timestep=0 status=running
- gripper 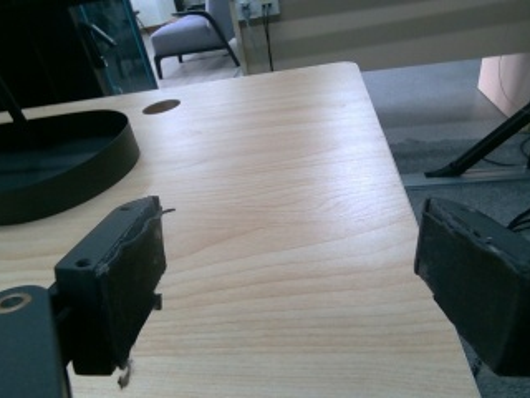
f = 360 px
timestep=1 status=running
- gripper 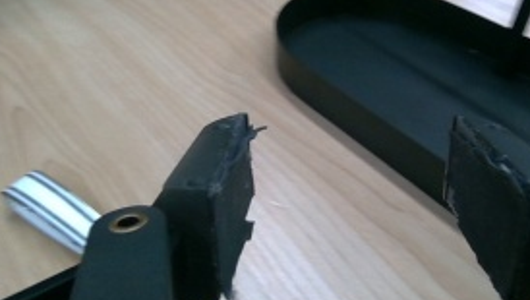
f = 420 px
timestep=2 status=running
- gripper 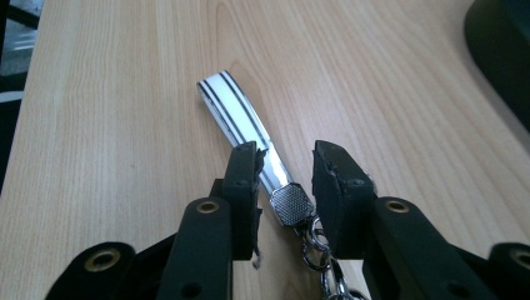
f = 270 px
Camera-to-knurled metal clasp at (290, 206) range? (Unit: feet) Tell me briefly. Maybe 0.3 ft.
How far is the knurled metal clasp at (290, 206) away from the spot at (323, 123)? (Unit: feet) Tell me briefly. approx 0.2 ft
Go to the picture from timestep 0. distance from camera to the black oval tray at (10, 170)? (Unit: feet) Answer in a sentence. It's about 1.2 ft away.
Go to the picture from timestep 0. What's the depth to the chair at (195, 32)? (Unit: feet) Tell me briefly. About 10.3 ft from the camera.
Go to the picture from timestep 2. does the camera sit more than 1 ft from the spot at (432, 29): No
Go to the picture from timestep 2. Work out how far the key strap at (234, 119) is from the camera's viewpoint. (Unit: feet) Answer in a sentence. Its depth is about 0.5 ft.
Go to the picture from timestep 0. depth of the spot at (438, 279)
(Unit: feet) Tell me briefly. Somewhere near 0.3 ft.
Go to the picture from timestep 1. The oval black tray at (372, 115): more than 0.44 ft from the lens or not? Yes
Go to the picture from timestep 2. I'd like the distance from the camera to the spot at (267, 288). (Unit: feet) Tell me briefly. Estimated at 0.4 ft.
